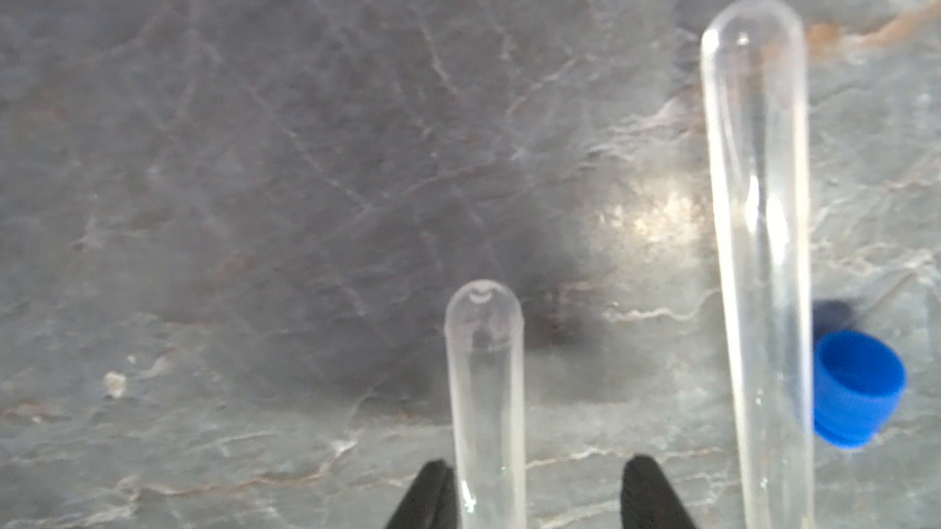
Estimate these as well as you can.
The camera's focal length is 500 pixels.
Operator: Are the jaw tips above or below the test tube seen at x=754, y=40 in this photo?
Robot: below
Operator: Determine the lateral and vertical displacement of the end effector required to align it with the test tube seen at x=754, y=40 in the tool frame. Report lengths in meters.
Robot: right: 0.032, up: 0.075
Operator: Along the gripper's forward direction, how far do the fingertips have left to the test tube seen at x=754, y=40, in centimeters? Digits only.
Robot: 1.2
